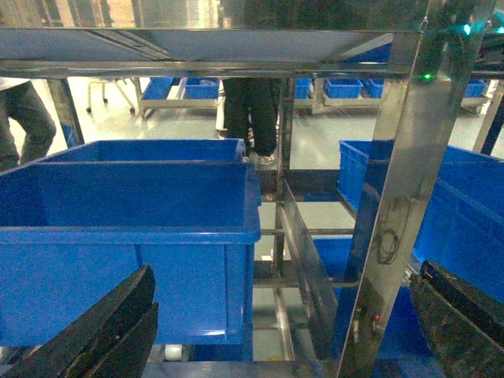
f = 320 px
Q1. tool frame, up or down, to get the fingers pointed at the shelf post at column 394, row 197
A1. down

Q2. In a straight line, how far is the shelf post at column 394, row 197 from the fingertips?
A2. 16 centimeters

